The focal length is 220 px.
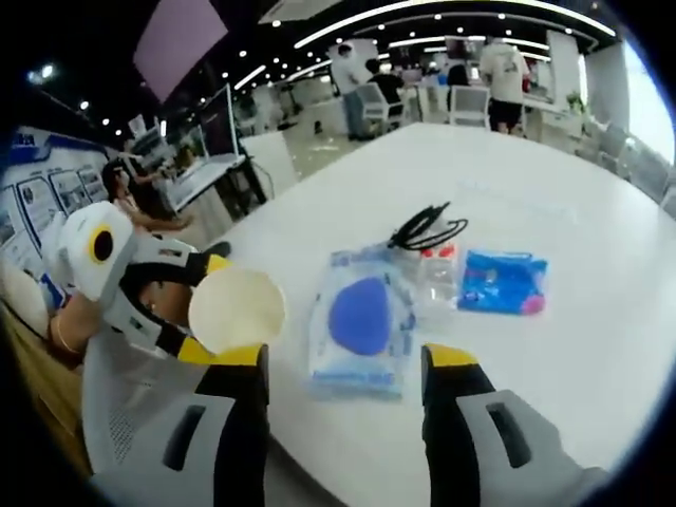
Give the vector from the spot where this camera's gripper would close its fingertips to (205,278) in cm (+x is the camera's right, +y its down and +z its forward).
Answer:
(-11.1, -3.4, 1.3)

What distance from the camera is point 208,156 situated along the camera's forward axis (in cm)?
74.8

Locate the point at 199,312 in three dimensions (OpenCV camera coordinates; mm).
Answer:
(-99, 43, 127)

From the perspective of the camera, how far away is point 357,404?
0.195 metres

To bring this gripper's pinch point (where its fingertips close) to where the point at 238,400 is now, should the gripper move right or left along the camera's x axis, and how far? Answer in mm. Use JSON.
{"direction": "left", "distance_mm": 50}

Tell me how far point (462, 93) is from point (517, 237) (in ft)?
6.993

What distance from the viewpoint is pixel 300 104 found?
15.127ft

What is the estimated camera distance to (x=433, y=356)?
0.093 meters

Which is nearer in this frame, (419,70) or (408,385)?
(408,385)

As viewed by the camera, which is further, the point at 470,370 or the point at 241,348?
the point at 241,348

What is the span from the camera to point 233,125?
1.696ft

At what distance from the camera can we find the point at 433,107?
3.416 metres

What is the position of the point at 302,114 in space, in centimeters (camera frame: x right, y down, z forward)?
(-99.1, -334.2, 477.6)

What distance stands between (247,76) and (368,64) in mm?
3238

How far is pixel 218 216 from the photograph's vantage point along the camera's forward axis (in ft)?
5.246

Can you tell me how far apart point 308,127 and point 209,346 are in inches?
217.92

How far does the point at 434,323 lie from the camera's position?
243mm

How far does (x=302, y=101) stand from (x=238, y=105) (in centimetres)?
159.2

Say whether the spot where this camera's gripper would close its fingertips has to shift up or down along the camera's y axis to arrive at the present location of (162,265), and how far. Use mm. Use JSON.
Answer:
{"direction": "up", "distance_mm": 42}

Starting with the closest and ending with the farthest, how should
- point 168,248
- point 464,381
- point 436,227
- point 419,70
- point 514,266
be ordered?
point 464,381, point 168,248, point 514,266, point 436,227, point 419,70

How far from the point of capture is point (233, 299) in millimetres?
137

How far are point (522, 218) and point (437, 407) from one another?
0.421 meters

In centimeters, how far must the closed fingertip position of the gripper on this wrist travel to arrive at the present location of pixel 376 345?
12.2

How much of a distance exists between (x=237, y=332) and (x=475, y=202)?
45.8cm

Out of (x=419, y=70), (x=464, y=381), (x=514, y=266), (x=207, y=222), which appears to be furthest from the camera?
(x=419, y=70)

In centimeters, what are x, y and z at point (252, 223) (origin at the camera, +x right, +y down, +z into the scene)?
(-23.0, -6.7, 54.1)

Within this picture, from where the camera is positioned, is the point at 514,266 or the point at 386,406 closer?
the point at 386,406
